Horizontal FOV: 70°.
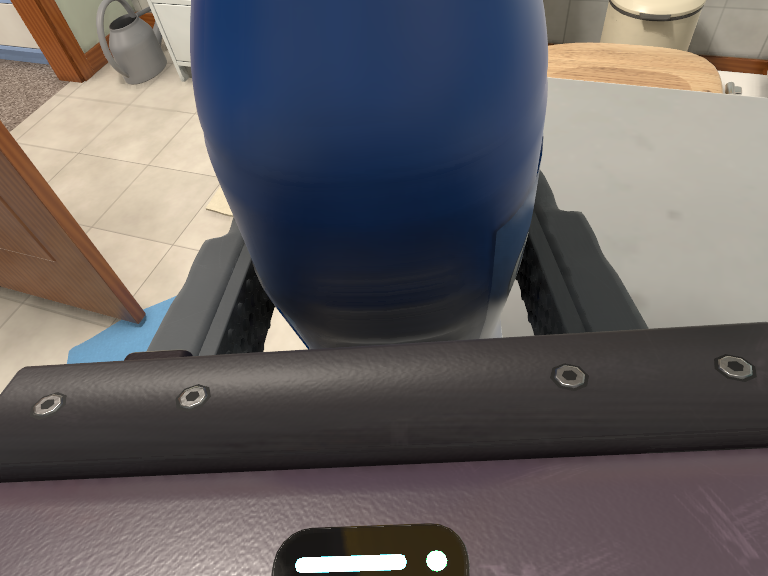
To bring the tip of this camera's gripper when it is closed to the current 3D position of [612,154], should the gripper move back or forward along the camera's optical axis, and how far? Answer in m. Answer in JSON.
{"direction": "forward", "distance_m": 0.209}

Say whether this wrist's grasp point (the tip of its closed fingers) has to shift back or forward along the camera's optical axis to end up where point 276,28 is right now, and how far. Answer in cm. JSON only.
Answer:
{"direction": "back", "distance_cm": 9.3}

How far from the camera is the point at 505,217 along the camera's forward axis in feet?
0.29

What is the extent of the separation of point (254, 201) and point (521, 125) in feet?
0.14

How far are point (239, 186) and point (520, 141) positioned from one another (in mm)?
43

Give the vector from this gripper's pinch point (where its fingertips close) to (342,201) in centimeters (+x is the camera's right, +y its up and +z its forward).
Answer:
(-0.9, -1.3, -8.4)

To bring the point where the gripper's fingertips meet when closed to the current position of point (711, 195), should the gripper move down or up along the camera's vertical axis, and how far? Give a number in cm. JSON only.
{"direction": "up", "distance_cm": 3.3}

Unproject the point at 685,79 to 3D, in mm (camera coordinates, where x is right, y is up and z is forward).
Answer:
(593, 410, 1069)

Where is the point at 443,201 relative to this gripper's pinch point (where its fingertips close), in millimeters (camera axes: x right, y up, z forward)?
(6, -12, -84)

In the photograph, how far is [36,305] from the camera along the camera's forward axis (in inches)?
58.61

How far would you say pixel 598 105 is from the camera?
0.41 m

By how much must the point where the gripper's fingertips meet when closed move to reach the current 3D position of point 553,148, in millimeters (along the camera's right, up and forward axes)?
(116, 73, 219)

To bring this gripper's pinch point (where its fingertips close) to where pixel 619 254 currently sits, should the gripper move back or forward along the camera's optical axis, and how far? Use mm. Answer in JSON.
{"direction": "forward", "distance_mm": 155}

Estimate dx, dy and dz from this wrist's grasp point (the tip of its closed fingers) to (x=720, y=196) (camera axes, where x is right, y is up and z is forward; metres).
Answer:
(0.206, 0.032, 0.175)

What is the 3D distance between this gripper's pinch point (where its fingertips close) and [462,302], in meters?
0.07

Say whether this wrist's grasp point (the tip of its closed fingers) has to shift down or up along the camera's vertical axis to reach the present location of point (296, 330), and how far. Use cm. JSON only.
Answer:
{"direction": "down", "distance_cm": 3.5}

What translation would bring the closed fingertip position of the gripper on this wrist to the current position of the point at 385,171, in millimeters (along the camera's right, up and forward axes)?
(-2, -9, -88)

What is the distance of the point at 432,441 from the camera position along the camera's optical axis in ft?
0.21

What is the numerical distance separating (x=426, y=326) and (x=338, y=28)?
5.4cm

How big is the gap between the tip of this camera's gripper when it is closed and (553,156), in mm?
251
